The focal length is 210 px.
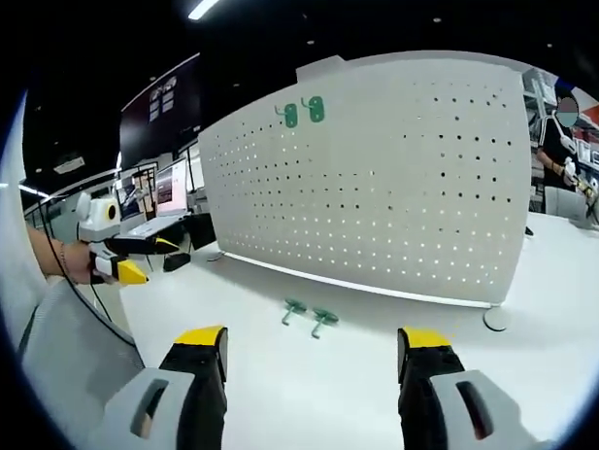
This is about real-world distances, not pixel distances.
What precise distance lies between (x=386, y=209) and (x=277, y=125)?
0.241m

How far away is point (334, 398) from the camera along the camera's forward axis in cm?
16.0

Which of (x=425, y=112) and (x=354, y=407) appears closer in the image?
(x=354, y=407)

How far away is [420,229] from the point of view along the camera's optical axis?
258 millimetres

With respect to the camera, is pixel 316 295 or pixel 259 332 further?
pixel 316 295

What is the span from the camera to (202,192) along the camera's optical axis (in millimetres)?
3934

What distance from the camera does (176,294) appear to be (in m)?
0.399

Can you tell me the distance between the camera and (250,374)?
7.97 inches

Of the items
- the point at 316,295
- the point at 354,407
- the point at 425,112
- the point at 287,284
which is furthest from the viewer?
the point at 287,284

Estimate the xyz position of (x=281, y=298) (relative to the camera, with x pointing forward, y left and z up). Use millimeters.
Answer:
(359, 35, -135)

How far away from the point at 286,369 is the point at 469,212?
315mm

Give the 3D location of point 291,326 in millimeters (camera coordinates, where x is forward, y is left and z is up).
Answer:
(287, 13, -154)

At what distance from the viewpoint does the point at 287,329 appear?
0.916 feet

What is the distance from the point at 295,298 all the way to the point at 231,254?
0.316m

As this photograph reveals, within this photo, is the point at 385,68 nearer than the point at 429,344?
No

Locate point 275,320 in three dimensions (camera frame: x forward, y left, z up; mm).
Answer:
(304, 40, -152)

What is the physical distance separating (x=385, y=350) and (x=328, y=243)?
0.206 meters

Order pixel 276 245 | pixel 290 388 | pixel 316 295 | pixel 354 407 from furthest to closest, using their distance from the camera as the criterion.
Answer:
pixel 276 245
pixel 316 295
pixel 290 388
pixel 354 407

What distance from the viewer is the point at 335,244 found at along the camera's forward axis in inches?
13.94

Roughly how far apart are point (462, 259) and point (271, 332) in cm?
30.7

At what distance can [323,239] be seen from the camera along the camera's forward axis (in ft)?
1.197

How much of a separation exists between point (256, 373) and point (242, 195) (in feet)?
1.208

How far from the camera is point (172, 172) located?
0.800m
